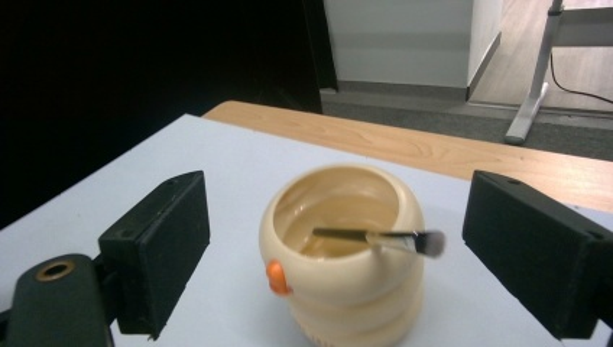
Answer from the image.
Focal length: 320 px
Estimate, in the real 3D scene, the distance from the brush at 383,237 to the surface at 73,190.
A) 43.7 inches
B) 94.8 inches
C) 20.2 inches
C
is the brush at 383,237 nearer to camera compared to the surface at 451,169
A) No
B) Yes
B
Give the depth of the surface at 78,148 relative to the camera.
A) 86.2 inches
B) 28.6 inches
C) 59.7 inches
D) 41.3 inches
D
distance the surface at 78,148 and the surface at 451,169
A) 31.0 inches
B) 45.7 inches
B
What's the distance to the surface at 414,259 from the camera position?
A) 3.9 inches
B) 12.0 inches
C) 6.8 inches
C
